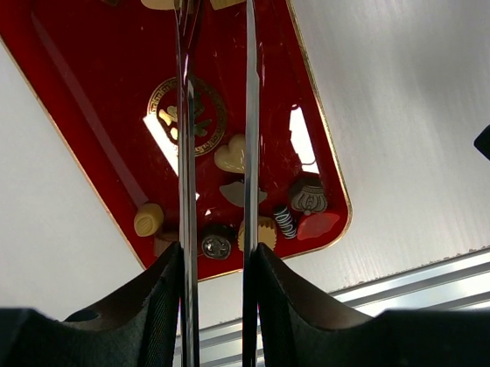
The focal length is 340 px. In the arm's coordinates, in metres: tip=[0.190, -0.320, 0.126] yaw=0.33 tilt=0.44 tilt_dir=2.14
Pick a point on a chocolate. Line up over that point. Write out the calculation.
Chocolate: pixel (307, 196)
Where the gripper would land: (235, 175)
Error right in the image: about 0.050 m
Error up in the image: about -0.011 m
Image right, in the arm's axes = (cos(yaw), sin(yaw)) = (cos(0.33), sin(0.33)) = (0.946, 0.324)
Image up, in the arm's axes = (-sin(yaw), cos(yaw)) = (-0.324, 0.946)
Move = error right * image right + error up * image up = 0.050 * (0.946, 0.324) + (-0.011) * (-0.324, 0.946) = (0.051, 0.006) m
Target = tip + move = (0.190, -0.320) + (0.051, 0.006) = (0.241, -0.314) m
Distance to move = sqrt(0.051^2 + 0.006^2) = 0.051 m
Already lined up (within 0.02 m)? 0.051 >= 0.02, so no
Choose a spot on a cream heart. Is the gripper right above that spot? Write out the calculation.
Cream heart: pixel (229, 156)
Where the gripper would land: (235, 175)
Error right in the image: about -0.004 m
Error up in the image: about 0.014 m
Image right, in the arm's axes = (cos(yaw), sin(yaw)) = (cos(0.33), sin(0.33)) = (0.946, 0.324)
Image up, in the arm's axes = (-sin(yaw), cos(yaw)) = (-0.324, 0.946)
Move = error right * image right + error up * image up = -0.004 * (0.946, 0.324) + 0.014 * (-0.324, 0.946) = (-0.008, 0.012) m
Target = tip + move = (0.190, -0.320) + (-0.008, 0.012) = (0.182, -0.308) m
Distance to move = sqrt((-0.008)^2 + 0.012^2) = 0.014 m
Lined up (within 0.02 m)? 0.014 < 0.02, so yes
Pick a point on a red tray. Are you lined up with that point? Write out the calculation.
Red tray: pixel (95, 60)
Where the gripper would land: (235, 175)
Error right in the image: about -0.093 m
Error up in the image: about 0.073 m
Image right, in the arm's axes = (cos(yaw), sin(yaw)) = (cos(0.33), sin(0.33)) = (0.946, 0.324)
Image up, in the arm's axes = (-sin(yaw), cos(yaw)) = (-0.324, 0.946)
Move = error right * image right + error up * image up = -0.093 * (0.946, 0.324) + 0.073 * (-0.324, 0.946) = (-0.112, 0.039) m
Target = tip + move = (0.190, -0.320) + (-0.112, 0.039) = (0.078, -0.281) m
Distance to move = sqrt((-0.112)^2 + 0.039^2) = 0.119 m
Lined up (within 0.02 m)? 0.119 >= 0.02, so no
